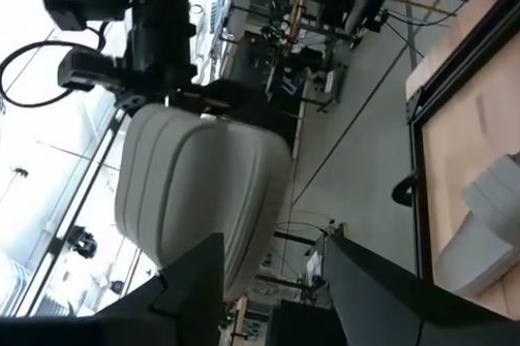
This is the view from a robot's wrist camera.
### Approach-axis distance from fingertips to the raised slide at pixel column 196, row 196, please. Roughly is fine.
0.08m.

